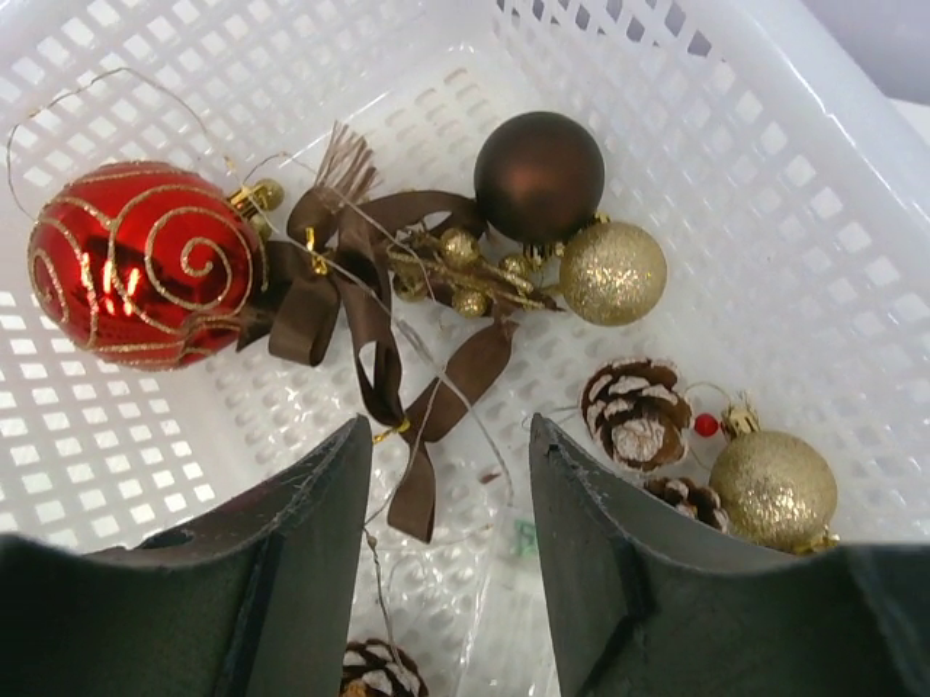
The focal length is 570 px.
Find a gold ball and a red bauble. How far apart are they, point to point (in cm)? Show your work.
Gold ball: pixel (612, 272), depth ≈ 19.5 cm
Red bauble: pixel (147, 265), depth ≈ 18.2 cm
Gap in the image plane ≈ 15.3 cm
Depth gap = 19.5 − 18.2 = 1.3 cm
Distance = √(gap in the image plane² + depth gap²) = √(15.3² + 1.3²) = 15.4 cm
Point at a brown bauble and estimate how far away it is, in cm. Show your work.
Position in the image: (541, 163)
Opposite edges: (539, 112), (539, 244)
Size in the image = 244 − 112 = 132 px
Physical size ≈ 4.5 cm
Distance = focal length × physical size ÷ size in the image = 570 × 4.5 ÷ 132 = 19.4 cm
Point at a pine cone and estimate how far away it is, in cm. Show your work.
Position in the image: (634, 413)
Opposite edges: (617, 361), (657, 467)
Size in the image = √((657 − 617)² + (467 − 361)²) = 113 px
Physical size ≈ 3.8 cm
Distance = focal length × physical size ÷ size in the image = 570 × 3.8 ÷ 113 = 19.2 cm
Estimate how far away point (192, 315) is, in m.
0.195
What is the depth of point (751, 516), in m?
0.183
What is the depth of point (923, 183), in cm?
12.1
